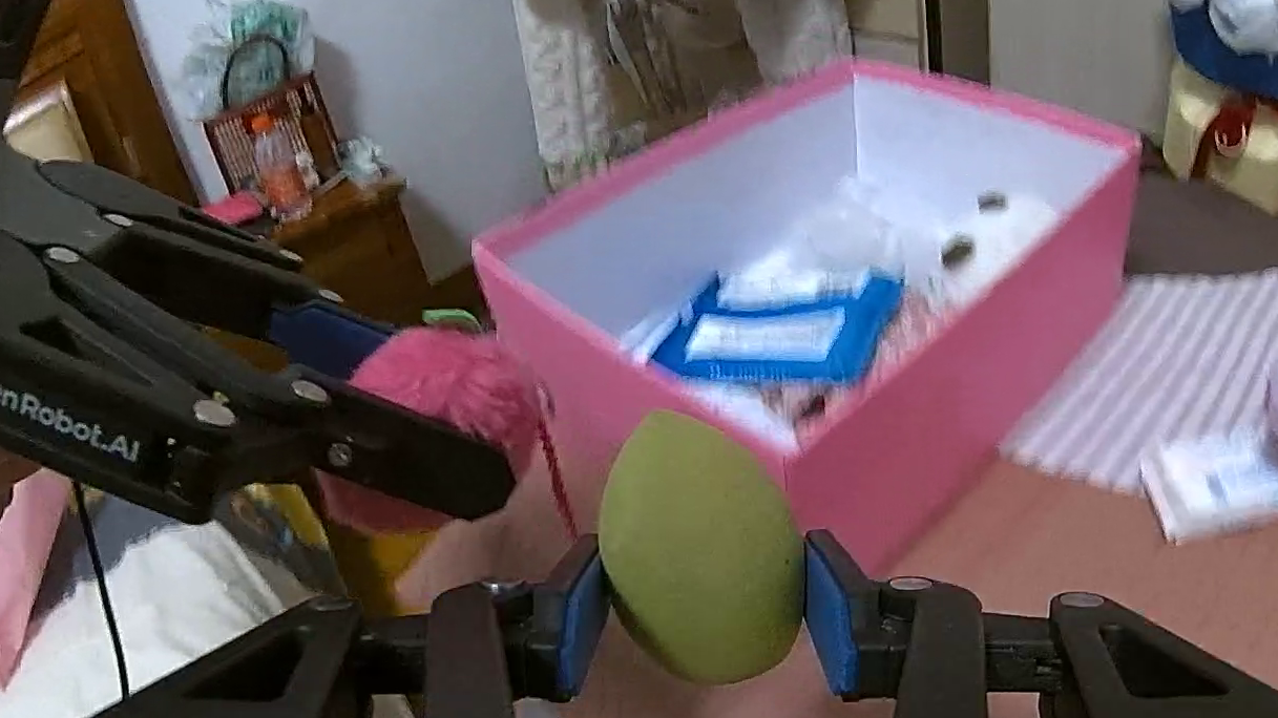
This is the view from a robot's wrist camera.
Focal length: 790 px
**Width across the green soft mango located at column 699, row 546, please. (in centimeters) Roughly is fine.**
I'd put it at 3 centimeters.

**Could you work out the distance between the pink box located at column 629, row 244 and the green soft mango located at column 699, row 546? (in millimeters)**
That's roughly 315 millimeters.

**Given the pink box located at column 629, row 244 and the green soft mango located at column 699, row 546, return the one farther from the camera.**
That would be the pink box.

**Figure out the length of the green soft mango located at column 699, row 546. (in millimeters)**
Probably 49 millimeters.

